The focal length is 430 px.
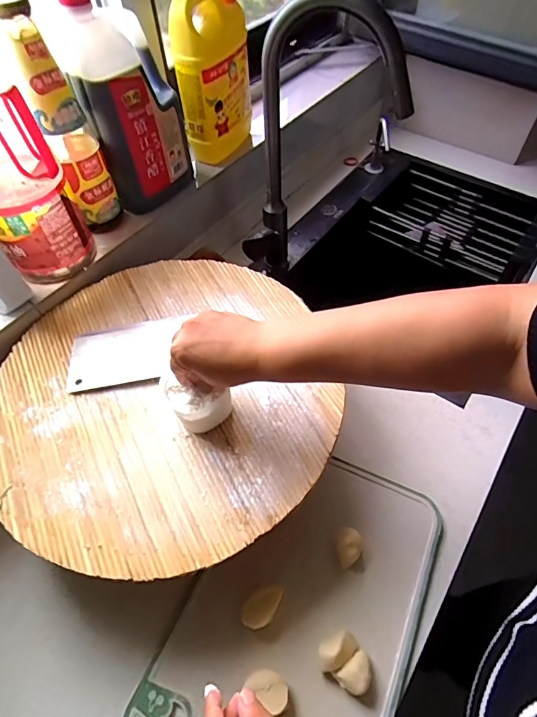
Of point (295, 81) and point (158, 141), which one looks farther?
point (295, 81)

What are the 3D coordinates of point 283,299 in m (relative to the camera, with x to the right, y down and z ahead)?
(0.023, -0.085, 0.634)

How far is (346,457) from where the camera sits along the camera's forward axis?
602 mm

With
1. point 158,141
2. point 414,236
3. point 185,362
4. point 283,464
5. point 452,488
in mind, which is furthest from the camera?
point 414,236

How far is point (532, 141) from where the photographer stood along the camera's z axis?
104.4 centimetres

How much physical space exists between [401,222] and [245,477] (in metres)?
0.85

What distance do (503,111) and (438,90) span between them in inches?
6.72

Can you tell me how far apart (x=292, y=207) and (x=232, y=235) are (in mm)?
226

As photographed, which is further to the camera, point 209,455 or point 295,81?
point 295,81

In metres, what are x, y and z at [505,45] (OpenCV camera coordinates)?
(0.465, -0.611, 0.828)

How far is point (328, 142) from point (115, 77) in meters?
0.75

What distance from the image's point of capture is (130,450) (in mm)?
497

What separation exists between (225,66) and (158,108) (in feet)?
0.55

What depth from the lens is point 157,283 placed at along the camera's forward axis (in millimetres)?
658

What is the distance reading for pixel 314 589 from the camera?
1.674 feet

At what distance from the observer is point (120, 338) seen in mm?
598

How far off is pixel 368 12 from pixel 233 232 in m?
0.49

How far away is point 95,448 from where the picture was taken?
0.50 m

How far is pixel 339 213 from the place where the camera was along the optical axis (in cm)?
101.2

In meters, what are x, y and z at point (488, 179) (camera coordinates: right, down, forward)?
(0.557, -0.451, 1.064)

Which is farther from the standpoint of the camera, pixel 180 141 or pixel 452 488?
pixel 180 141

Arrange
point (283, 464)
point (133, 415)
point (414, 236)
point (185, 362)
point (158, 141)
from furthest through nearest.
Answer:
1. point (414, 236)
2. point (158, 141)
3. point (133, 415)
4. point (283, 464)
5. point (185, 362)

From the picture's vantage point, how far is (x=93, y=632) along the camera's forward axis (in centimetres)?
50.3
